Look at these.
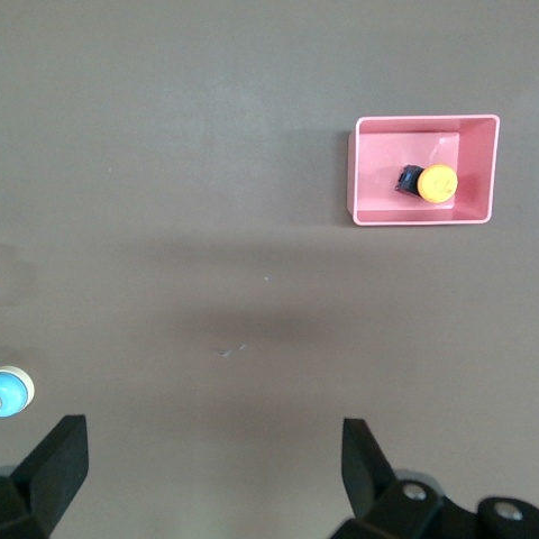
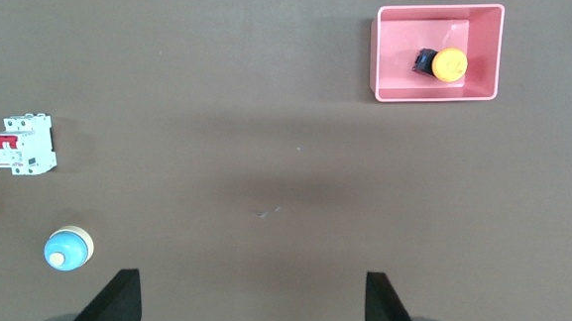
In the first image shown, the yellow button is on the right.
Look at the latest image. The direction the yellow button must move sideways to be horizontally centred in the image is left.
